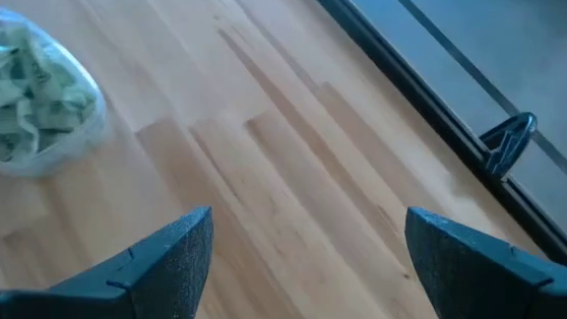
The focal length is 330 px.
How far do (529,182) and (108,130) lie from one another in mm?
1755

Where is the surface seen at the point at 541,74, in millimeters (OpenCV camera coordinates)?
(1421, -469, 1805)

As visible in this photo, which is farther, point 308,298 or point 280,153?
point 280,153

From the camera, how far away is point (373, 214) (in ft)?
1.052

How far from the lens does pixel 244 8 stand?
1.283ft

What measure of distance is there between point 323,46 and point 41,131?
0.971 feet

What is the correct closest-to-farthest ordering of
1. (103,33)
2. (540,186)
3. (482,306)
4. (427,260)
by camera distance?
1. (482,306)
2. (427,260)
3. (103,33)
4. (540,186)

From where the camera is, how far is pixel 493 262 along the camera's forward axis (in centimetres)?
6.9

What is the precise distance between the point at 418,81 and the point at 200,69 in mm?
242

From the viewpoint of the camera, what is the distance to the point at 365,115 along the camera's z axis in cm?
36.6

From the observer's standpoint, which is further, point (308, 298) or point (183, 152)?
point (183, 152)

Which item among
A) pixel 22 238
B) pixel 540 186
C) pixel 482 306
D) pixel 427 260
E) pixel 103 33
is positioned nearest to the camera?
pixel 482 306

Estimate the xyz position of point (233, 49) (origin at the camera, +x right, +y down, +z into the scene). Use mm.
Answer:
(-55, -121, 364)

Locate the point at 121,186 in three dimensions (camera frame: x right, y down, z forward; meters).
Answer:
(-0.140, 0.023, 0.283)

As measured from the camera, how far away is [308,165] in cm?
32.8

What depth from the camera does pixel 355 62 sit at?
393mm

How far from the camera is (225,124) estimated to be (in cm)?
32.7

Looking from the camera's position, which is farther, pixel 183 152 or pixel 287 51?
pixel 287 51

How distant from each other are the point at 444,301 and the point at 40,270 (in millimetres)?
281

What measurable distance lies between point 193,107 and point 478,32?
2032mm

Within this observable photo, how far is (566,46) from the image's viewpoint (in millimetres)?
1948

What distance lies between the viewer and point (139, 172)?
0.291 metres
